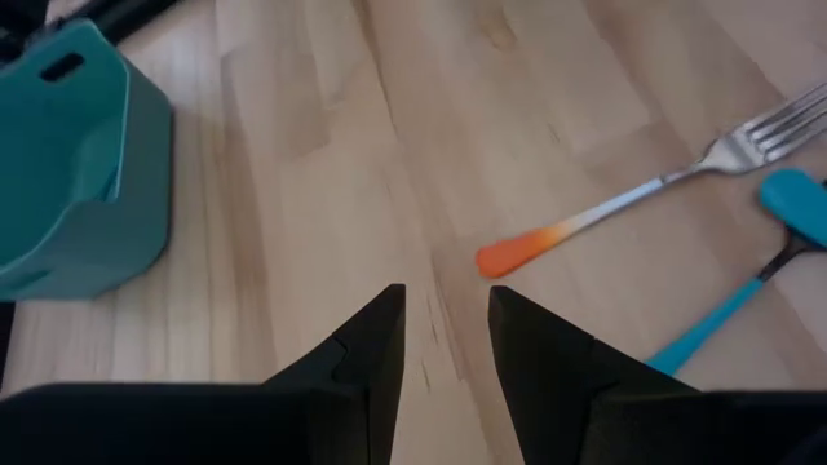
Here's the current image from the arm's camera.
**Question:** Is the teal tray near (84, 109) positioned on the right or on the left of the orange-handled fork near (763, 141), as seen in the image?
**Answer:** Left.

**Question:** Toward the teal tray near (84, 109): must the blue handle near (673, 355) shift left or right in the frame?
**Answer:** Left.

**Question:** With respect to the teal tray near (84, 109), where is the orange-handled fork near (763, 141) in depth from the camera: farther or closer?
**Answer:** Closer.

